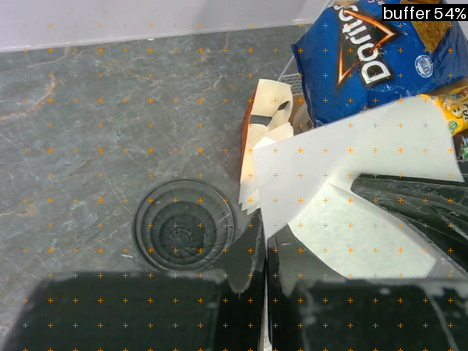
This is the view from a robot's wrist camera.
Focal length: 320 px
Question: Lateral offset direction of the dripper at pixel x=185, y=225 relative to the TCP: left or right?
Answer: Left

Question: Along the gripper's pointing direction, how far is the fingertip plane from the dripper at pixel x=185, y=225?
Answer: 11.6cm

